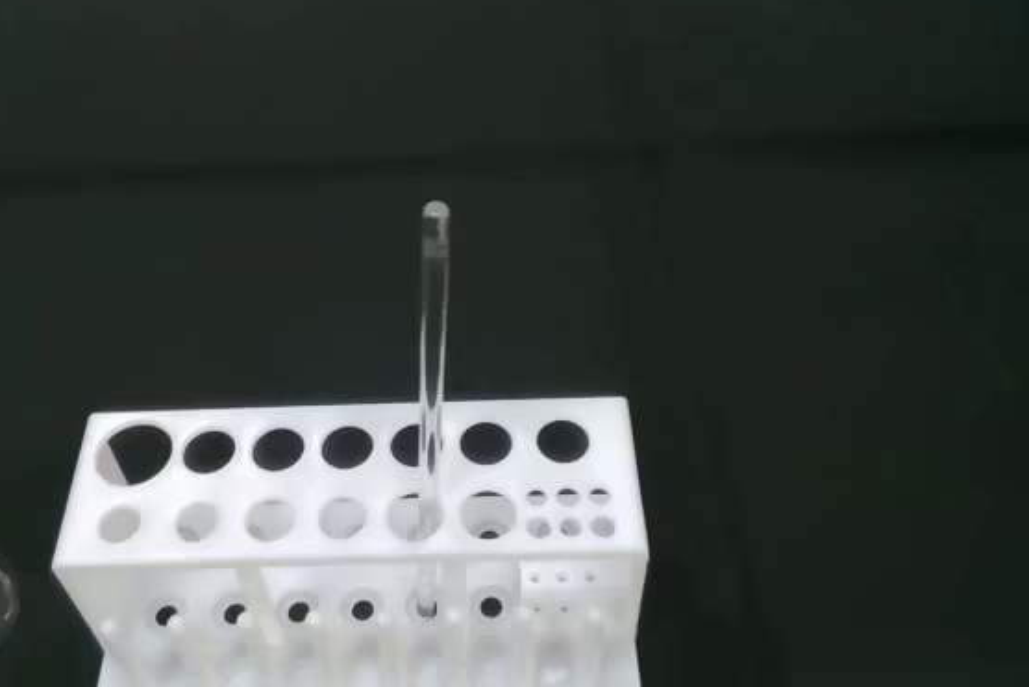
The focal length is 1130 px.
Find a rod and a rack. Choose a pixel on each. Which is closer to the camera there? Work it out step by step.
Rod: pixel (433, 352), depth ≈ 37.6 cm
Rack: pixel (356, 530), depth ≈ 44.7 cm
Compare the depths: 37.6 < 44.7
Answer: rod
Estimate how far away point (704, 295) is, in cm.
62.2
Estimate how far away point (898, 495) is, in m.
0.536
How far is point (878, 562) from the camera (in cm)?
51.4
